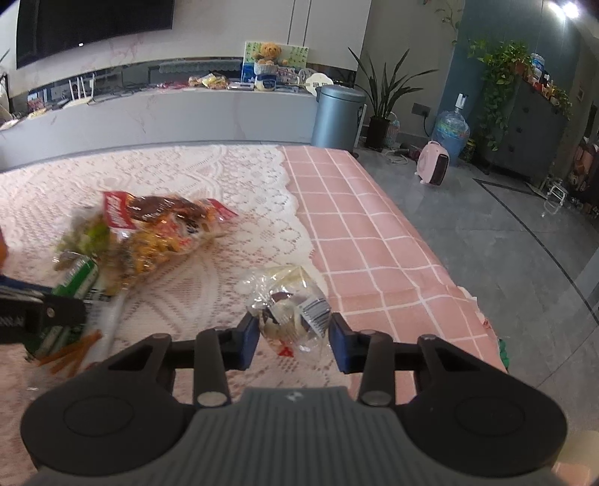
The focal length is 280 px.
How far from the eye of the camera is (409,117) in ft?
6.128

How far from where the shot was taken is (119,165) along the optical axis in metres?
0.349

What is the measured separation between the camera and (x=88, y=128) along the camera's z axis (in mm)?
1194

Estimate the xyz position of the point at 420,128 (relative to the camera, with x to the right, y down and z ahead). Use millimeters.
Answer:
(1008, -996, 1943)

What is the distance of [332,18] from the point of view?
1.281 meters

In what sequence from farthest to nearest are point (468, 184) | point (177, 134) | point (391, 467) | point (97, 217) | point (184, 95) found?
point (468, 184) > point (177, 134) > point (184, 95) > point (97, 217) > point (391, 467)

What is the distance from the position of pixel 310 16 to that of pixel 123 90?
4.048ft

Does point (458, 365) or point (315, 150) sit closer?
point (458, 365)

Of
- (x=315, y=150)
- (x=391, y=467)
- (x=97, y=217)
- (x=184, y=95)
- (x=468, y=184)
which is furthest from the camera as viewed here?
(x=468, y=184)

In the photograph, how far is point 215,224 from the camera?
249mm

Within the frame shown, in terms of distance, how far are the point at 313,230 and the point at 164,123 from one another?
146.5cm

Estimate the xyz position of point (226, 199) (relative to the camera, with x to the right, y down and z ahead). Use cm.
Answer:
(-7.8, -6.1, 31.1)

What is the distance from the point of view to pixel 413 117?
1.871 metres

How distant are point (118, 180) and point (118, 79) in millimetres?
1619

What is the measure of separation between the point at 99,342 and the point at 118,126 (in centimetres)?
161.4

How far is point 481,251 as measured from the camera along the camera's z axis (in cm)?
105.6

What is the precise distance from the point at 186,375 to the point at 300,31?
1.848 m

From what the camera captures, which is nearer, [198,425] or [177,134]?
[198,425]

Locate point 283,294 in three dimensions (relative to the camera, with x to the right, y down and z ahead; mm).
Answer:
(-5, 19, 131)

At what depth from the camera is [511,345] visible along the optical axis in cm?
69.3

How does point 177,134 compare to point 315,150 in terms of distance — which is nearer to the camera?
point 315,150

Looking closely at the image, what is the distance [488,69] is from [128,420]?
265.3 cm

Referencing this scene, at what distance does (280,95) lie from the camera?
54.05 inches
